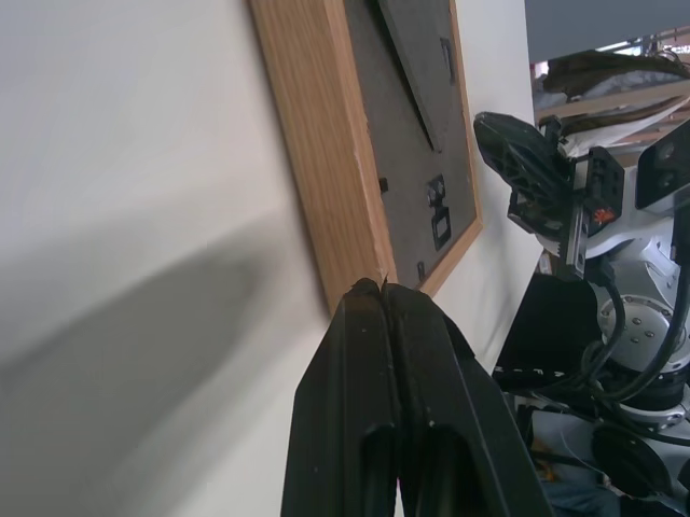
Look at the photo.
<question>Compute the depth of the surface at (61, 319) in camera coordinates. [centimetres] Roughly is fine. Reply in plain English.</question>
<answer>The z-distance from the camera to the surface at (61, 319) is 8 cm.</answer>
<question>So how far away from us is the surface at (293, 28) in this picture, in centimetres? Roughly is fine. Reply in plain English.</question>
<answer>The z-distance from the camera to the surface at (293, 28) is 12 cm.</answer>
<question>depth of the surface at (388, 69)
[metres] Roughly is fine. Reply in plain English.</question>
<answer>The camera is separated from the surface at (388, 69) by 0.15 m.</answer>
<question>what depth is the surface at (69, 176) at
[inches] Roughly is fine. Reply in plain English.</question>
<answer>The z-distance from the camera to the surface at (69, 176) is 3 in.</answer>
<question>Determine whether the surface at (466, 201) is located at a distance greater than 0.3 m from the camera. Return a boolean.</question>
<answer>False</answer>
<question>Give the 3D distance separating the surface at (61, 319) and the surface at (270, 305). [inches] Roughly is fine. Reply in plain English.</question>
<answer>The distance from the surface at (61, 319) to the surface at (270, 305) is 2 in.</answer>
